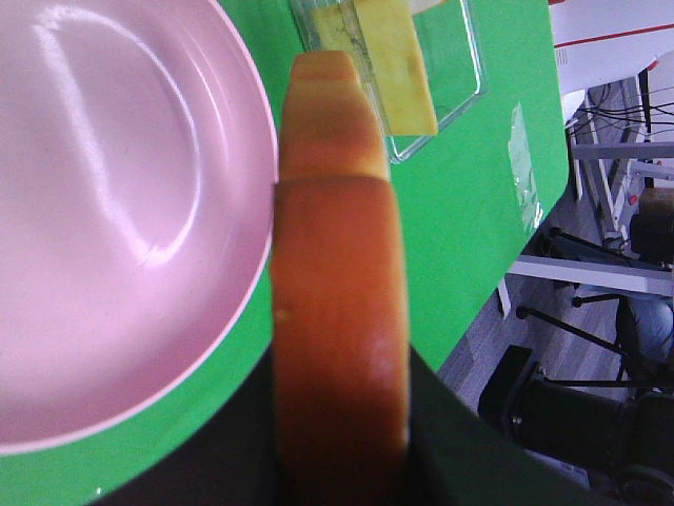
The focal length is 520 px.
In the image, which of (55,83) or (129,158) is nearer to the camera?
(55,83)

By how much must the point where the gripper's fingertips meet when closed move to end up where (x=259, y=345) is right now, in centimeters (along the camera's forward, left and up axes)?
(19.4, 4.6, -3.8)

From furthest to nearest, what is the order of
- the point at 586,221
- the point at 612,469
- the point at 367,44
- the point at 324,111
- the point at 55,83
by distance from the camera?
1. the point at 586,221
2. the point at 612,469
3. the point at 367,44
4. the point at 55,83
5. the point at 324,111

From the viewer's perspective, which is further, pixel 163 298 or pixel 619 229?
pixel 619 229

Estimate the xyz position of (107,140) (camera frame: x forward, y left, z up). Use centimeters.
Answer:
(23.7, 10.3, 4.0)

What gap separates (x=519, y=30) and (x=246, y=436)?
22.16 inches

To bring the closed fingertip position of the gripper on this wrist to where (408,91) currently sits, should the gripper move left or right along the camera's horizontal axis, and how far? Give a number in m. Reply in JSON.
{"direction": "right", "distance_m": 0.040}

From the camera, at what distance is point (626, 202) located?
304.3 cm

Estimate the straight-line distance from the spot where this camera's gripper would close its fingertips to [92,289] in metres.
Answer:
0.159

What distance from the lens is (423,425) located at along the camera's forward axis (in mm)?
78

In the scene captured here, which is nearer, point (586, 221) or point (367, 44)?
point (367, 44)

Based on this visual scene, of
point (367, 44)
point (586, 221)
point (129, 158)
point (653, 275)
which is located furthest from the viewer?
point (586, 221)

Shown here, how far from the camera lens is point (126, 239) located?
0.246 meters

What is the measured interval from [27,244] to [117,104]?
7.2 centimetres

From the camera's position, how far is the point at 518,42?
546 mm

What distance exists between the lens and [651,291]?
1719mm

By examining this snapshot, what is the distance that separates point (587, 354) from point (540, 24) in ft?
9.258

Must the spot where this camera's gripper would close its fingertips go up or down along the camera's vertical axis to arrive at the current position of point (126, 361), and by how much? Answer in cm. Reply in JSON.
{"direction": "down", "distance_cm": 2.8}

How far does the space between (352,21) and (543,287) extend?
93.93 inches

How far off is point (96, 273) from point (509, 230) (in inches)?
17.29

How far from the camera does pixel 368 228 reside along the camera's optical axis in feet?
0.225

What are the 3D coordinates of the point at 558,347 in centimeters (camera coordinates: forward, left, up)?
(263.5, -112.4, -59.0)

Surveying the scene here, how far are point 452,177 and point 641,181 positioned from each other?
341.8cm

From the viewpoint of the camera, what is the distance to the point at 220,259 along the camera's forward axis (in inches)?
10.77

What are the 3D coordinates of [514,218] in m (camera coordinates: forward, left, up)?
(0.570, -0.196, 0.012)

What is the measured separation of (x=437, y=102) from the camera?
1.318 feet

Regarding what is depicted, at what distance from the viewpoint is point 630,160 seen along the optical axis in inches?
119.44
